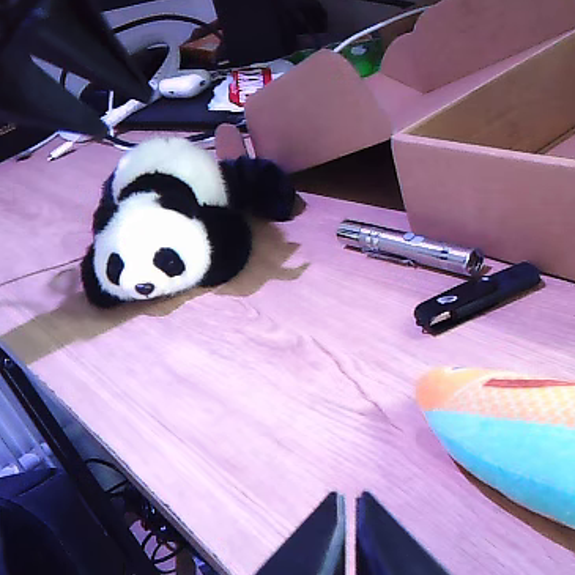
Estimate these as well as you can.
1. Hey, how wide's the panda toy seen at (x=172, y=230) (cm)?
roughly 11.5 centimetres
